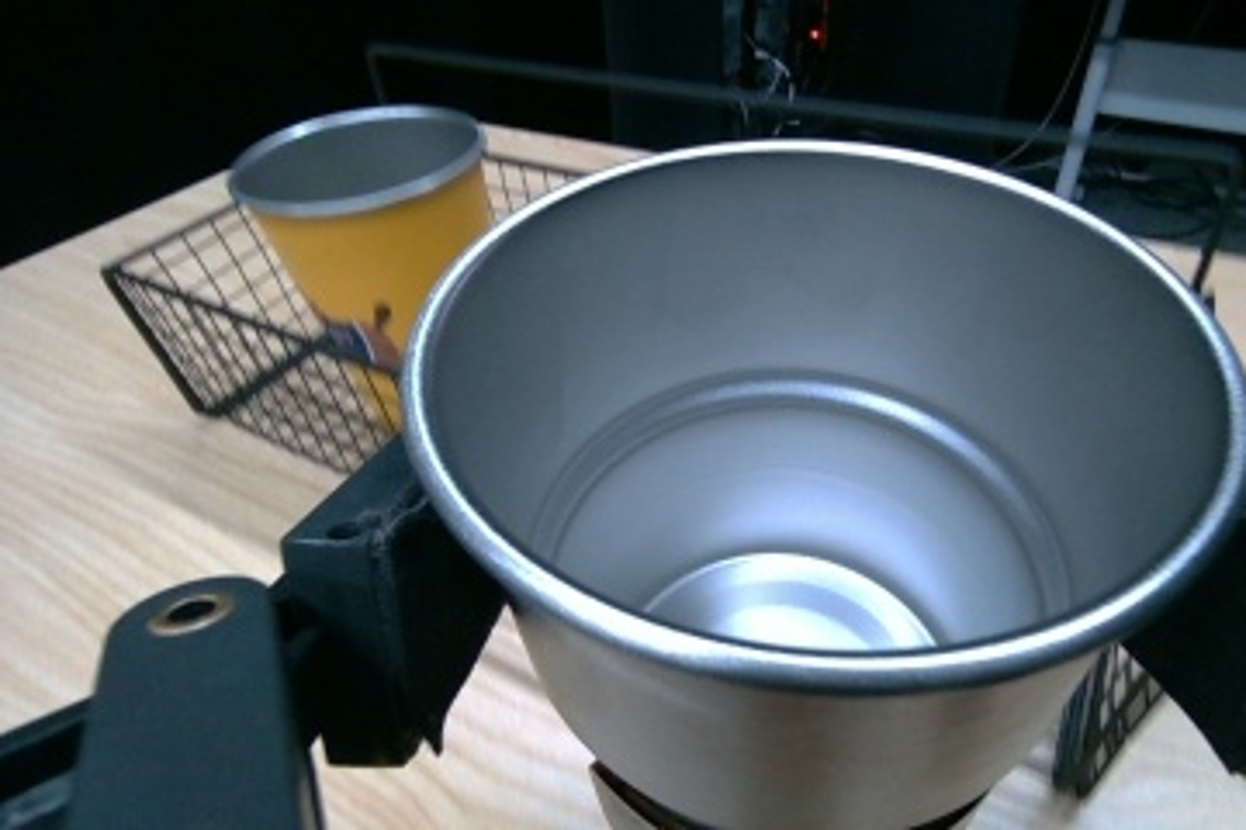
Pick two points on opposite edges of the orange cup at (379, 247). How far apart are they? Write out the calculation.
True span ≈ 7.2 cm
Edges: (306, 295), (484, 180)
Span in the image = √((484 − 306)² + (295 − 180)²) = 212 px
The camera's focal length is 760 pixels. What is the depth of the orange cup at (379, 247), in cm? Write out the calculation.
Depth = focal length × true span / span in the image = 760 × 7.2 / 212 = 25.8 cm
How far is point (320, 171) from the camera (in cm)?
28.8
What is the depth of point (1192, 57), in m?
1.421
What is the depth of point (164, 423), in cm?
33.3
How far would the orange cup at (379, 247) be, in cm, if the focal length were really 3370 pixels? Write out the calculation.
Depth = focal length × true span / span in the image = 3370 × 7.2 / 212 = 114.5 cm
